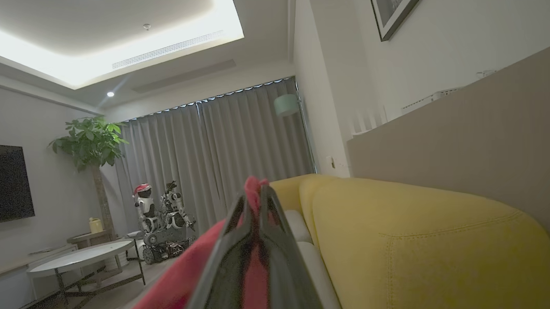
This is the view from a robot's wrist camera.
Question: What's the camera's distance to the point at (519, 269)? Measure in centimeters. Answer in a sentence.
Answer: The point at (519, 269) lies at roughly 37.6 cm from the camera.

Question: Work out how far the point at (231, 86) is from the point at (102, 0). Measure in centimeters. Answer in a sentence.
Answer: The direct distance between the point at (231, 86) and the point at (102, 0) works out to 187.7 cm.

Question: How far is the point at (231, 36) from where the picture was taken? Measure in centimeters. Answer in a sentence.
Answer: The estimated depth of the point at (231, 36) from the camera is 299.1 cm.

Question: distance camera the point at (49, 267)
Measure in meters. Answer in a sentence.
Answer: The point at (49, 267) lies at roughly 1.607 m from the camera.

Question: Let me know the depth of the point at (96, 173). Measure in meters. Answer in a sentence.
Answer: The point at (96, 173) has a depth from the camera of 3.227 m.

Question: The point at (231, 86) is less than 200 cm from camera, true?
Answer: No

